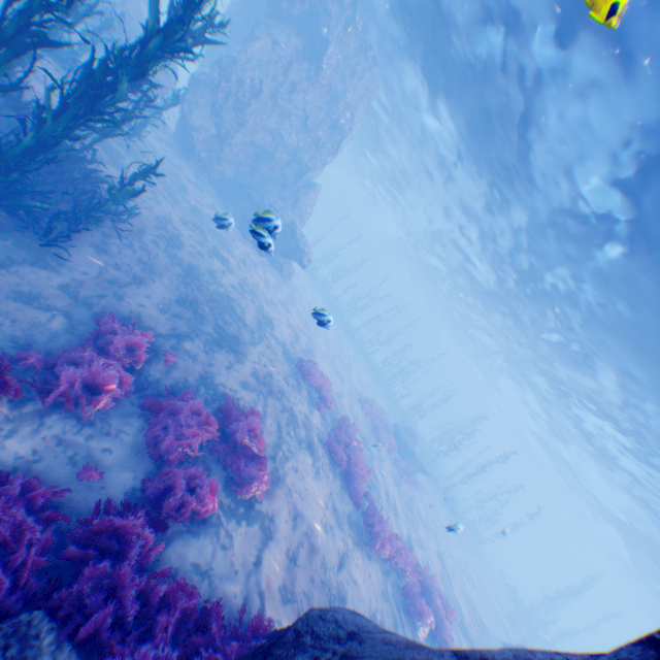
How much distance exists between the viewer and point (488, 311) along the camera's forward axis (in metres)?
29.7

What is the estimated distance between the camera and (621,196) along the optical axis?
34.1ft

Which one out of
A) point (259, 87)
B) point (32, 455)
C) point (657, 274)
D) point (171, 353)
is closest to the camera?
point (32, 455)

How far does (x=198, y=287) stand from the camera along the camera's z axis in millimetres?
11391

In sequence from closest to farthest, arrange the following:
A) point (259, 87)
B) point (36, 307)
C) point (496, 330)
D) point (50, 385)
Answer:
1. point (50, 385)
2. point (36, 307)
3. point (259, 87)
4. point (496, 330)

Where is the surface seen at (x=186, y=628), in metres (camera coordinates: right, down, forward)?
(-1.80, 3.74, 4.13)

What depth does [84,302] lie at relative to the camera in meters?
7.56

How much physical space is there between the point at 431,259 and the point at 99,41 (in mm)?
32363

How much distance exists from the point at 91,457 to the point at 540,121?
15992mm

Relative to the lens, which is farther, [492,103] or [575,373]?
[575,373]

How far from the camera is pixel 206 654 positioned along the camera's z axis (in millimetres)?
3803

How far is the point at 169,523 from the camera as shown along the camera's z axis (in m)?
5.57

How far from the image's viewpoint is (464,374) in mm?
70000

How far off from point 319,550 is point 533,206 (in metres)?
15.8

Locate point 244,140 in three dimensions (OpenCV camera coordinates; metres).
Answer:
(-4.91, -10.93, 19.06)

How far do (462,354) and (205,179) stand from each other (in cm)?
4913

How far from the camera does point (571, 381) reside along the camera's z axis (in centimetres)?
2203

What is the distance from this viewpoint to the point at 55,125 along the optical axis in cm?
597

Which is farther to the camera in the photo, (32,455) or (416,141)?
(416,141)

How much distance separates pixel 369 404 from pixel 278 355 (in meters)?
12.0

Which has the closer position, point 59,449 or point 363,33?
point 59,449

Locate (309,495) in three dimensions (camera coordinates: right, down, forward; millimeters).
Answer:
(-570, 4690, 9352)

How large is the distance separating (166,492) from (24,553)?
7.35ft
